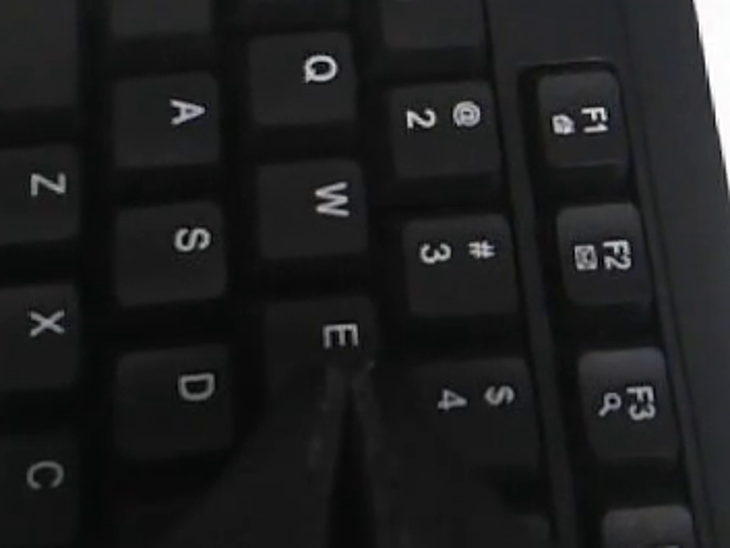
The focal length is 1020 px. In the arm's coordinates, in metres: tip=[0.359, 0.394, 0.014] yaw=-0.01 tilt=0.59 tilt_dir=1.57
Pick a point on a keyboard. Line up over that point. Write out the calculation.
Keyboard: pixel (46, 67)
Spot straight below the gripper: (344, 492)
Error right in the image ≈ -0.042 m
Error up in the image ≈ 0.057 m
Image right, in the arm's axes = (cos(yaw), sin(yaw)) = (cos(-0.01), sin(-0.01)) = (1.000, -0.010)
Image up, in the arm's axes = (-sin(yaw), cos(yaw)) = (0.010, 1.000)
Move = error right * image right + error up * image up = -0.042 * (1.000, -0.010) + 0.057 * (0.010, 1.000) = (-0.041, 0.057) m
Target = tip + move = (0.359, 0.394) + (-0.041, 0.057) = (0.318, 0.451) m
Length of the move = sqrt((-0.041)^2 + 0.057^2) = 0.070 m
Lined up to begin with (within 0.02 m)? 0.070 >= 0.02, so no
